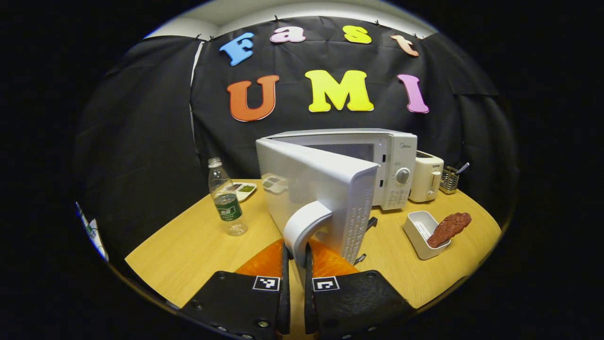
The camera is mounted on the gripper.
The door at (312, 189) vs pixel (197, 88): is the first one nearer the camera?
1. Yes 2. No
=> 1. Yes
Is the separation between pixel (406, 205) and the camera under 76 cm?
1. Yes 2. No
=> 1. Yes
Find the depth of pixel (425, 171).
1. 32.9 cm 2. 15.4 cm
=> 1. 32.9 cm
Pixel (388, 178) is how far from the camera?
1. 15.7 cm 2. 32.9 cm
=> 2. 32.9 cm
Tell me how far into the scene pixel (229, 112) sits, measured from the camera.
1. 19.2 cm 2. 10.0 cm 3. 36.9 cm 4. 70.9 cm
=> 4. 70.9 cm
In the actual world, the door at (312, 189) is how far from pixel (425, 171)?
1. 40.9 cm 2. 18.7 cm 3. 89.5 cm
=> 1. 40.9 cm
